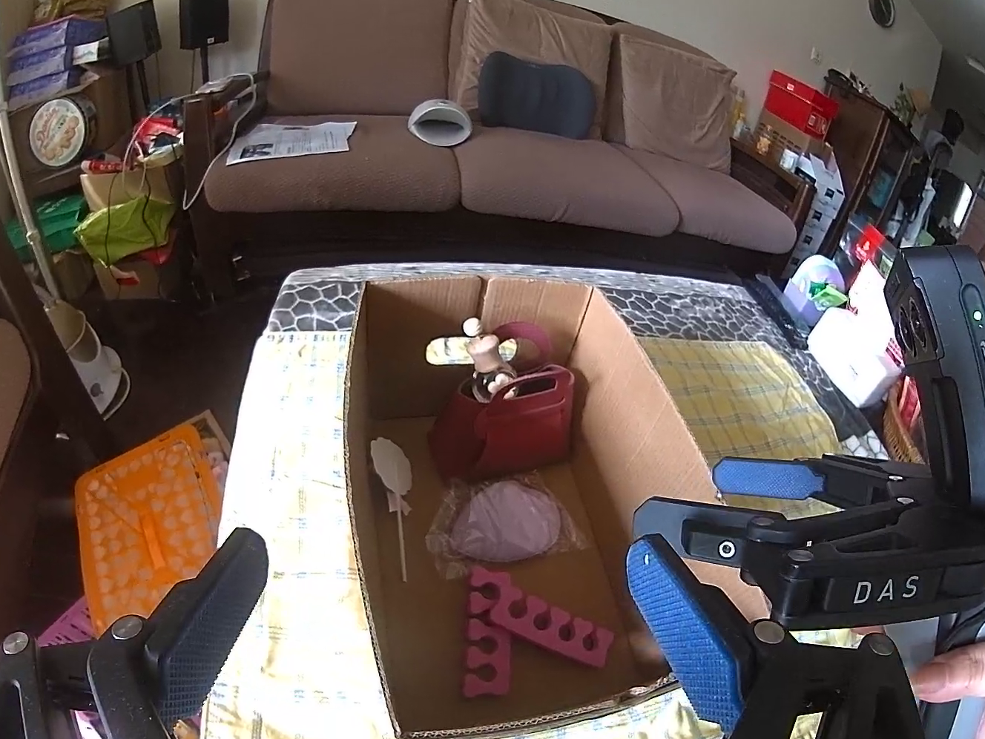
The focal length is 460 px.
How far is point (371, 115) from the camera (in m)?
1.21
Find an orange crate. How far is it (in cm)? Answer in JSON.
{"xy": [147, 511], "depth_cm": 53.7}
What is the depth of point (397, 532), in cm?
33.5
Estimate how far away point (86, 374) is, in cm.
79.8
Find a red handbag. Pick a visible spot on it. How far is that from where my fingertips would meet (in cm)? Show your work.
Where the fingertips would meet: pixel (448, 518), depth ≈ 13.1 cm
Red handbag: pixel (478, 441), depth ≈ 33.7 cm
Forward = object depth − fingertip depth = 33.7 − 13.1 = 20.6 cm
Right of the fingertips ≈ 2.2 cm
Down from the fingertips ≈ -0.4 cm
Straight-line distance = √(forward² + right² + down²) = √(20.6² + 2.2² + (-0.4)²) = 20.7 cm
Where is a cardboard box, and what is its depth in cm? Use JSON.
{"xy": [634, 444], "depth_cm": 30.4}
